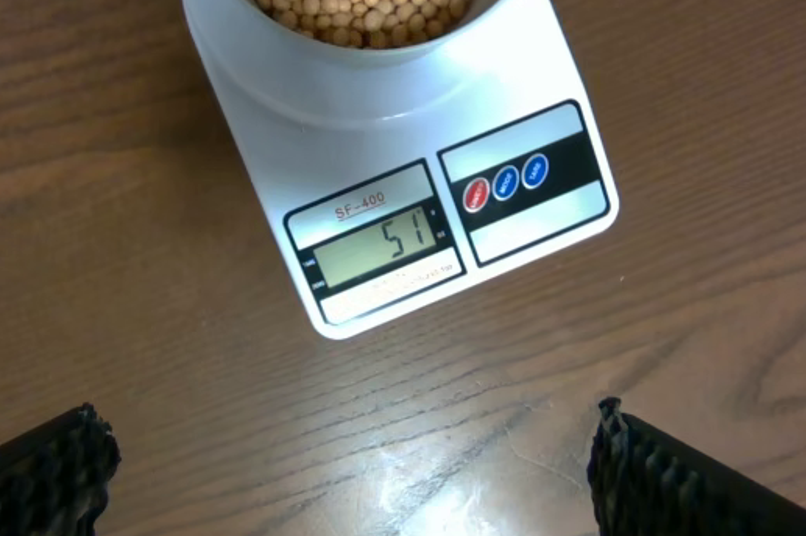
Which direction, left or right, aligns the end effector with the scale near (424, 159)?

Right.

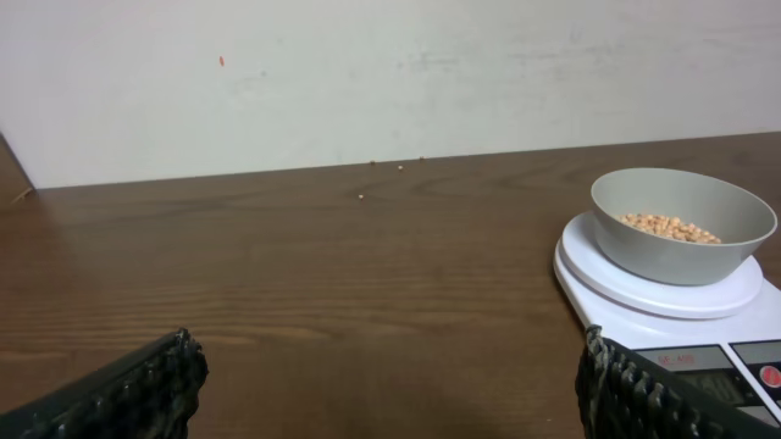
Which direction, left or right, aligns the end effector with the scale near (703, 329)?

Right.

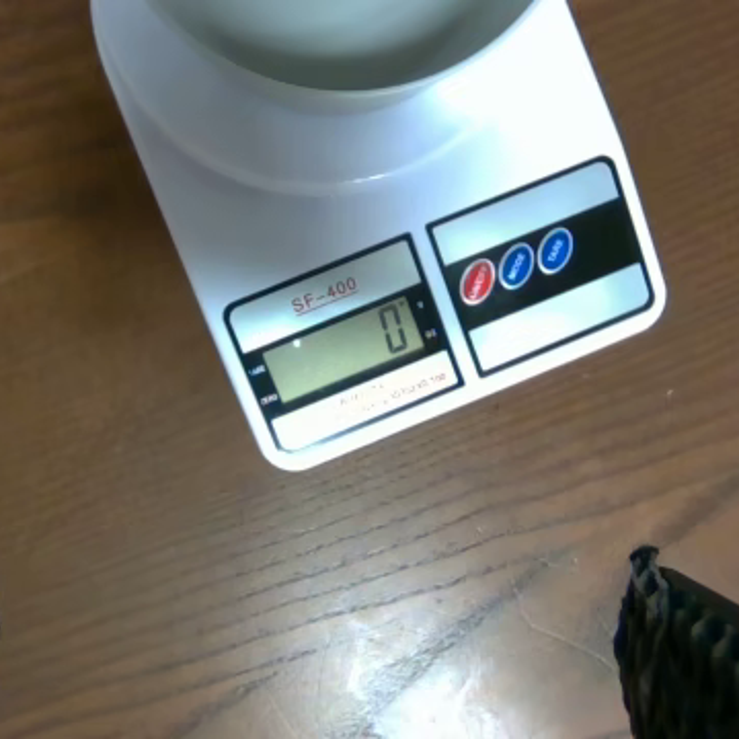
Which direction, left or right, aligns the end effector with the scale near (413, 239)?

Right.

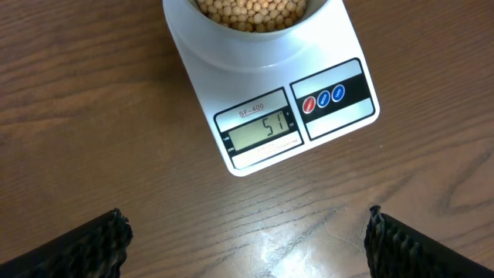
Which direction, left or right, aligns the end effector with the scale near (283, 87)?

Right.

